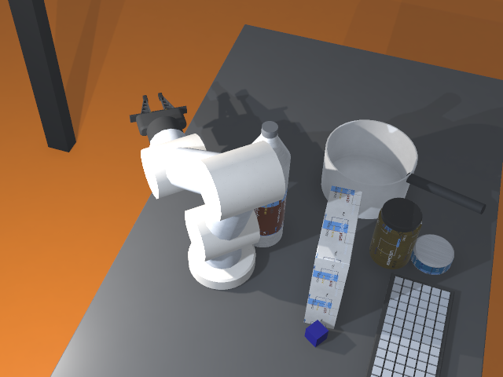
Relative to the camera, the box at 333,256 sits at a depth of one hundred sixteen centimetres.
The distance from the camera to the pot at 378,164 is one hundred sixty centimetres.
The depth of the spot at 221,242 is one hundred twenty-seven centimetres.
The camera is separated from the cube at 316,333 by one hundred twenty-seven centimetres.
